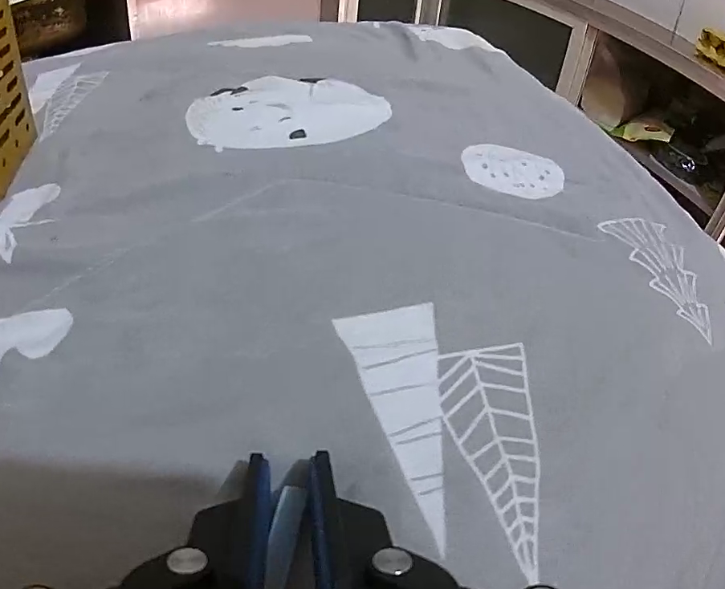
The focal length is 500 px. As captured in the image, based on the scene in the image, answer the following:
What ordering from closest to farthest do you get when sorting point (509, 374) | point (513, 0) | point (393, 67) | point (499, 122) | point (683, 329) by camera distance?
point (509, 374)
point (683, 329)
point (499, 122)
point (393, 67)
point (513, 0)

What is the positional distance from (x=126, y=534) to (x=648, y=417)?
0.550 feet

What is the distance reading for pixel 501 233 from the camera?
0.208 m

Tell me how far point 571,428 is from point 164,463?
121mm

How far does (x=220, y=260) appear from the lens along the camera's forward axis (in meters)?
0.174

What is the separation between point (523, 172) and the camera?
251 mm

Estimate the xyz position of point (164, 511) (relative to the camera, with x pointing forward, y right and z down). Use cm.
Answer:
(10.9, -4.9, 5.5)

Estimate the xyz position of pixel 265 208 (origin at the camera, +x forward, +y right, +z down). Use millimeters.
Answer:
(199, -39, -36)

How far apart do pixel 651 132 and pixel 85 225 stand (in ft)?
4.260

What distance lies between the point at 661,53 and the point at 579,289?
3.659 ft

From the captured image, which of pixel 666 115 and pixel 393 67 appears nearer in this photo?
pixel 393 67

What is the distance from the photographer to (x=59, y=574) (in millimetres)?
91

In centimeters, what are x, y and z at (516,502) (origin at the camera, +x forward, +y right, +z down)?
(12.3, 4.4, 5.6)

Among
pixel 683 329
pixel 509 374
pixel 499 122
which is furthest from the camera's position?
pixel 499 122

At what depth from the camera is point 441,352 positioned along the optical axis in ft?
0.516

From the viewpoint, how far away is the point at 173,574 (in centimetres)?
6.4

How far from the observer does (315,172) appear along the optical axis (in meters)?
0.222

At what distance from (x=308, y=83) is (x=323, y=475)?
261 mm

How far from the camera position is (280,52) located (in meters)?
0.335

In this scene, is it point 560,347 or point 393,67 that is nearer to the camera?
point 560,347

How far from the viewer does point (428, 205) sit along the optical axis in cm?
21.4

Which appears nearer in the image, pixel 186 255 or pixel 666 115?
pixel 186 255

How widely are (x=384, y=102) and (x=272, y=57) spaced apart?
100 millimetres
